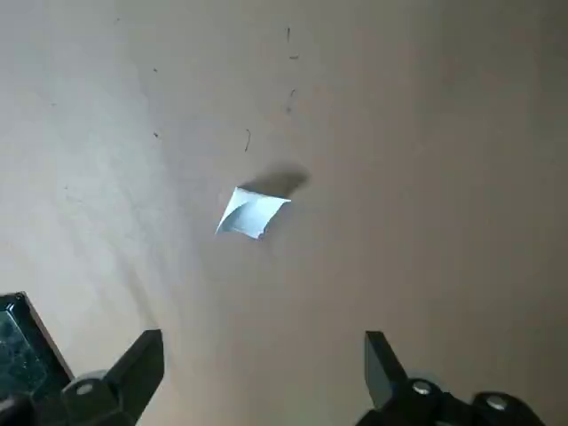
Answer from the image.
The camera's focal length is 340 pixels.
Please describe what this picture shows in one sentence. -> The picture shows a small, creased, pale piece of paper on a plain beige surface marked with a few dark specks, with two black gripper fingers at the bottom edge and part of a dark, glossy object at the lower left.
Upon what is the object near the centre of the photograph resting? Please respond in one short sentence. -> The small piece of paper is resting on a plain, light-coloured surface.
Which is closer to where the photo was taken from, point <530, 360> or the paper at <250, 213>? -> The paper at <250, 213>.
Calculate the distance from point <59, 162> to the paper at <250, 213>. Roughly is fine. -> 194 millimeters.
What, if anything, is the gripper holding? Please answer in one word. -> Nothing
